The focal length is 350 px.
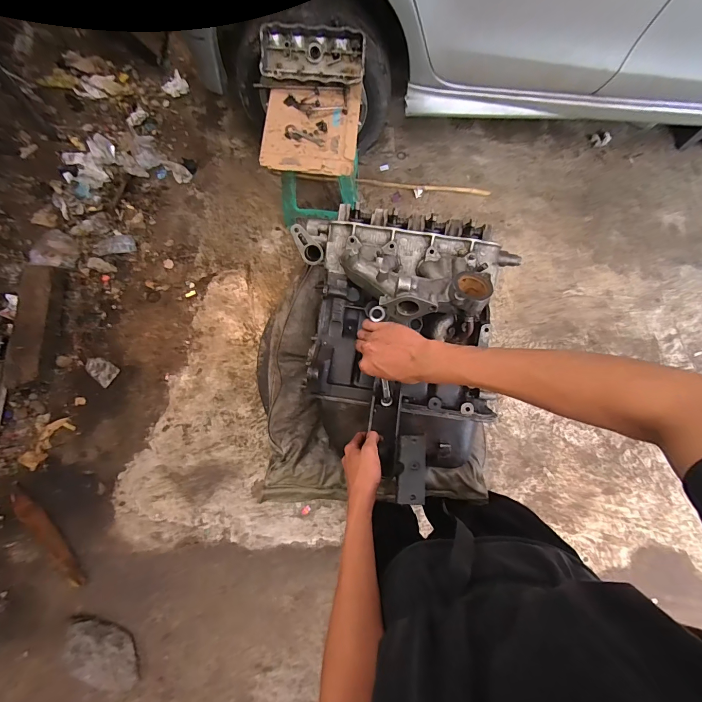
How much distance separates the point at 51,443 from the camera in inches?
48.59

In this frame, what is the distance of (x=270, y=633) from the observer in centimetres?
113.7

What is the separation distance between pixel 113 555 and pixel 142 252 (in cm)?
112.3

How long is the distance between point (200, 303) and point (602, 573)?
177.7 centimetres

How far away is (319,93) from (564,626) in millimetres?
1347

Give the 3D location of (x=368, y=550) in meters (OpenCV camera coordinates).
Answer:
(0.023, 0.263, 0.457)

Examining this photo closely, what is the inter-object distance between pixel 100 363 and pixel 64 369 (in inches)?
4.50

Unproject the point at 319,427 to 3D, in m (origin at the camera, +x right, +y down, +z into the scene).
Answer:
(-0.070, 0.169, 0.761)

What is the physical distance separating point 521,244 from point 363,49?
0.95 m

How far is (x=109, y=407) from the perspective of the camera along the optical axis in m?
1.30

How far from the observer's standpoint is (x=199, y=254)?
4.717ft

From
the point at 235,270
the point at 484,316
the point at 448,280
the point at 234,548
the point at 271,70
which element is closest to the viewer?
the point at 448,280

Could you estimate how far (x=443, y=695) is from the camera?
23.7 centimetres

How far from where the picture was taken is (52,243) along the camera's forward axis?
4.085ft

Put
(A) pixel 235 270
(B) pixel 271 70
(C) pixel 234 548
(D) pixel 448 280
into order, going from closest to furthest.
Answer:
(D) pixel 448 280, (B) pixel 271 70, (C) pixel 234 548, (A) pixel 235 270

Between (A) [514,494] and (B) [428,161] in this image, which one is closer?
(A) [514,494]

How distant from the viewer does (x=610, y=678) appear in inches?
8.26

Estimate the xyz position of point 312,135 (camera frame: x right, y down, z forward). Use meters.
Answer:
(-0.119, -0.669, 1.074)

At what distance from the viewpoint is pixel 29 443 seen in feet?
3.98

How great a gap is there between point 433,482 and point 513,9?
1.55 m

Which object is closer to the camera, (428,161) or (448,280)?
(448,280)

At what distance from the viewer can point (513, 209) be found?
1542mm

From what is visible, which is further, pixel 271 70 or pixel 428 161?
pixel 428 161
